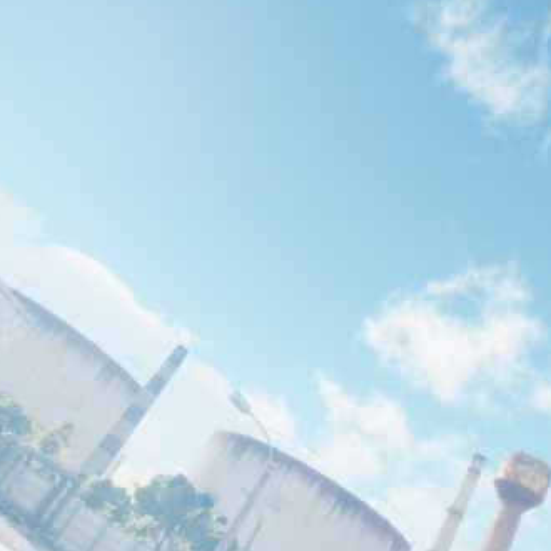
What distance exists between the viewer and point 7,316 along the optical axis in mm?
30495

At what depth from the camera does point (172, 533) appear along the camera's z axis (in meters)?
42.1

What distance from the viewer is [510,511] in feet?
243

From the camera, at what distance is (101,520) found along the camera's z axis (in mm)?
42096

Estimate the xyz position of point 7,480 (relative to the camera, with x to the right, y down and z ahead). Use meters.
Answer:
(-22.78, 17.64, 43.50)

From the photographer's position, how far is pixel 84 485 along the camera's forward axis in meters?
45.6

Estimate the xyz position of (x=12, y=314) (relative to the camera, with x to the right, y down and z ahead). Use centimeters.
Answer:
(-1508, 252, 3082)

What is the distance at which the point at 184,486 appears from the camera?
43497 millimetres

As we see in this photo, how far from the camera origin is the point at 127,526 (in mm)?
47897

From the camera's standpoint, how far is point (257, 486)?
15.7 metres

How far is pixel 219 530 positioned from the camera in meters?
45.7

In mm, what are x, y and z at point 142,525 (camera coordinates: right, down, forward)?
(-11305, 21480, 42907)
